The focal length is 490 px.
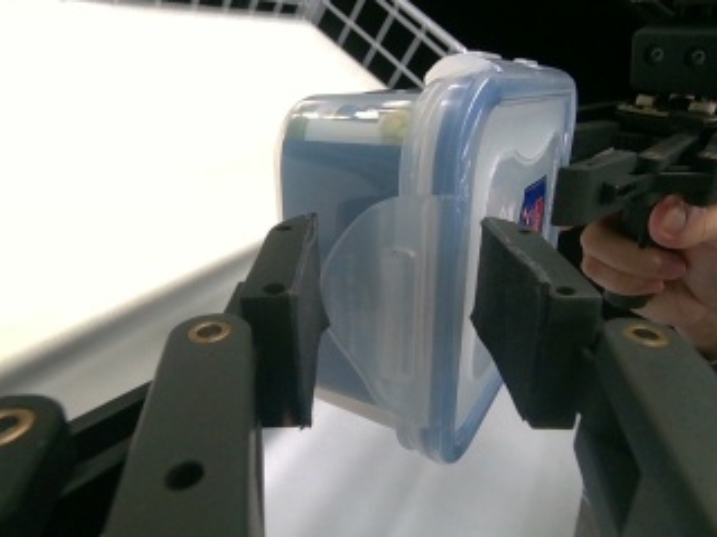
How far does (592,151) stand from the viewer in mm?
236

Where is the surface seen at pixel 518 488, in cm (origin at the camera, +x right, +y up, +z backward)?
(14.6, -20.2, -43.9)

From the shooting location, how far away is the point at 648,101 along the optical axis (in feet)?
0.82

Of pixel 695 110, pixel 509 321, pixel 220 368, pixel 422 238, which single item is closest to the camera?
pixel 220 368

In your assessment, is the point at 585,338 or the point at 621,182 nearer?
the point at 585,338

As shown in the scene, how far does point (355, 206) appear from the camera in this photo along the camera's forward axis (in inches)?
5.18

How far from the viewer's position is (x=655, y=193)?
19.8 cm

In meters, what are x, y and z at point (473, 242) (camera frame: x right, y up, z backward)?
(0.029, 0.006, -0.120)

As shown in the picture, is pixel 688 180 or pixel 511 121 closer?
pixel 511 121

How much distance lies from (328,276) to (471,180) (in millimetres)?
56

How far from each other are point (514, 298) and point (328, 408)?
1.071 ft

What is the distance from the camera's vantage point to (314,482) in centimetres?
34.6

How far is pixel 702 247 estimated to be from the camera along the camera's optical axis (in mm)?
236

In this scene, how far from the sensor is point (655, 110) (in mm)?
239

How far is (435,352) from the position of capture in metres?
0.12

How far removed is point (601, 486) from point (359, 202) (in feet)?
0.28

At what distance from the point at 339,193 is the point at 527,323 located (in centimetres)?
6.8

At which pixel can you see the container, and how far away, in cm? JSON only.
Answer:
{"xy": [431, 224], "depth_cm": 11.1}
